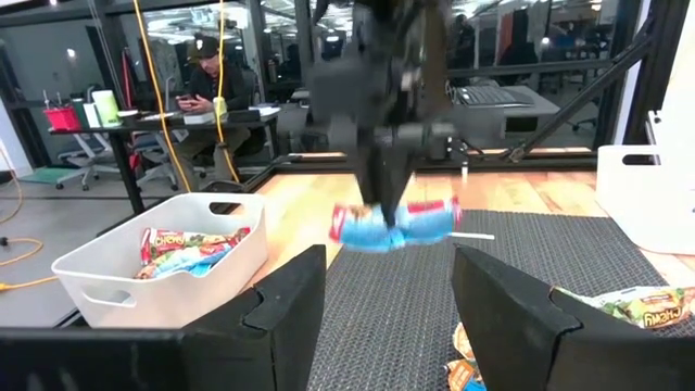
- In this image, how far are the gripper's fingertips from the thin white stick at (485, 237)?
- 16.2 inches
